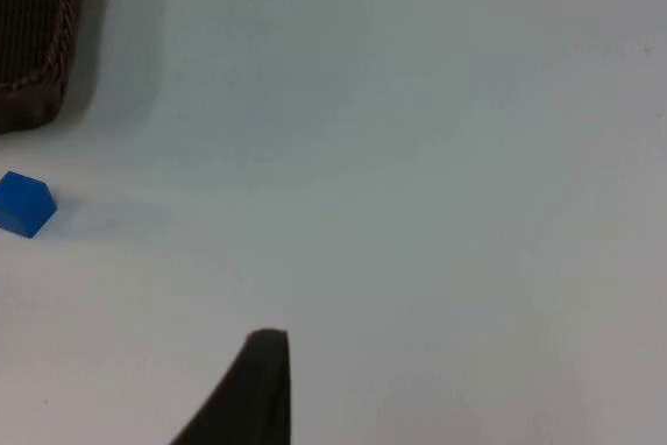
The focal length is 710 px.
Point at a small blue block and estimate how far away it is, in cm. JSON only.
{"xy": [21, 205], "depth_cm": 46.4}
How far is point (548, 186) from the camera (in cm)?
49.8
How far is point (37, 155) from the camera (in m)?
0.526
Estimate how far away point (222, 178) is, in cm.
50.8
